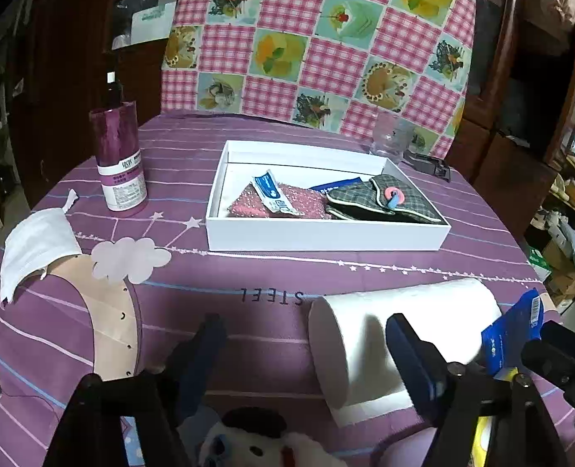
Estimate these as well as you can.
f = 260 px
Is pixel x=350, y=157 less than 200 mm away from where the picture was taken?
No.

Depth to pixel x=483, y=310, please. A rough figure will do.
Approx. 141 mm.

Can you tell how far pixel x=153, y=155 is from the camera? A rough figure will do.
Approx. 400 mm.

